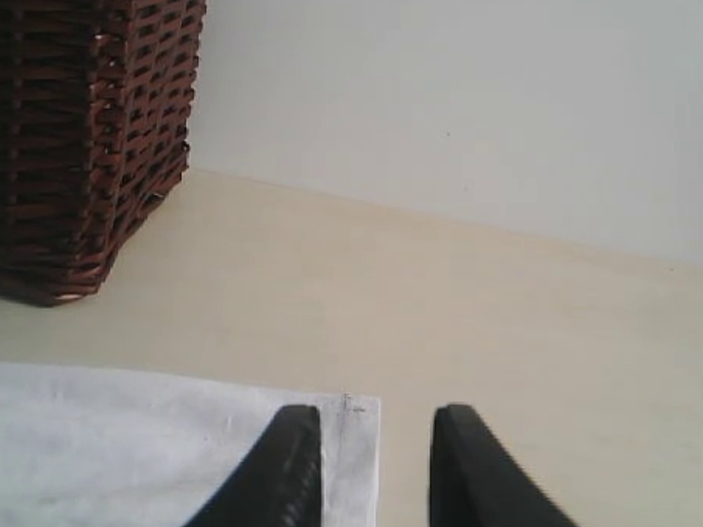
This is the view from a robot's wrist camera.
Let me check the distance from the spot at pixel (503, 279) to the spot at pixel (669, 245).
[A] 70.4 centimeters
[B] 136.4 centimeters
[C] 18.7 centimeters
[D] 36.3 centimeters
C
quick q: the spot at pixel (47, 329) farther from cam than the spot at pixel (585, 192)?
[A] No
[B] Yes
A
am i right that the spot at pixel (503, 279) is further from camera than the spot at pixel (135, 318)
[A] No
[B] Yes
B
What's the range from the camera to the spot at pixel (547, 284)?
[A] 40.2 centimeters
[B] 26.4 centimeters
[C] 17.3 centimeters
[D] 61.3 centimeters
D
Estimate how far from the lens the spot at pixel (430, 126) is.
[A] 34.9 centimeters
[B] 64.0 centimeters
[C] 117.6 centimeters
B
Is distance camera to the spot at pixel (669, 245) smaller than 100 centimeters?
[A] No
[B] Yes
B
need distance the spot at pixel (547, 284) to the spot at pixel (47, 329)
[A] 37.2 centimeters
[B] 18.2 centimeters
A
